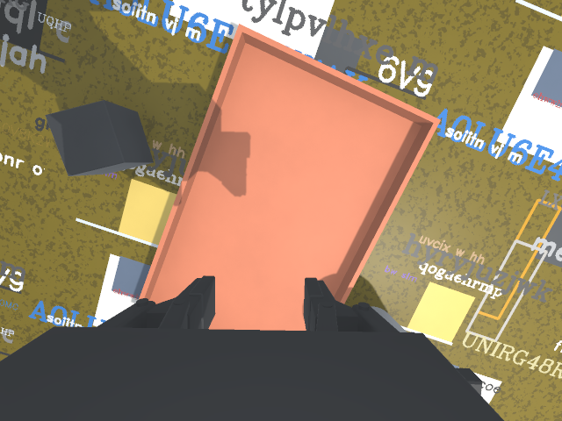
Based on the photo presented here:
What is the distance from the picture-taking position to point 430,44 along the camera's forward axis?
0.23m

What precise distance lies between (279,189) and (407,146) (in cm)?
12.9

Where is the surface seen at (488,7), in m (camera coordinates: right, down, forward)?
(0.183, -0.179, 0.226)

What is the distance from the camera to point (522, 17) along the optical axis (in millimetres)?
228

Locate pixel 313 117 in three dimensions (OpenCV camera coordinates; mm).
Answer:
(31, -88, 241)

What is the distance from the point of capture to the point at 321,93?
0.777 feet

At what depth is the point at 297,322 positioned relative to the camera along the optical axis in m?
0.28

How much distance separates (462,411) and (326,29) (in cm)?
27.1

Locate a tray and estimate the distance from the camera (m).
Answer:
(284,185), 0.252 m

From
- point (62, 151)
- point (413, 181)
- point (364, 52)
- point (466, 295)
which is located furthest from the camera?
point (466, 295)

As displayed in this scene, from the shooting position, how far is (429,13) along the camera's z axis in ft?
0.75

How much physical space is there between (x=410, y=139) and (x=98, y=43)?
300 millimetres

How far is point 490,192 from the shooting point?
256 mm

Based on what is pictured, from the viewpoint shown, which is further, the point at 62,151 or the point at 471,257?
the point at 471,257

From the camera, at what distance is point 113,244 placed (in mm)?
267

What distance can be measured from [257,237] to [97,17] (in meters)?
0.25

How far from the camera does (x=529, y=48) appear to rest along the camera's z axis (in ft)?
0.76

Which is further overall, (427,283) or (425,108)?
(427,283)

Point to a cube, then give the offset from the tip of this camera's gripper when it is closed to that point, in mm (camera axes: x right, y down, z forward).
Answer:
(99, 139), offset (-130, -103, 61)
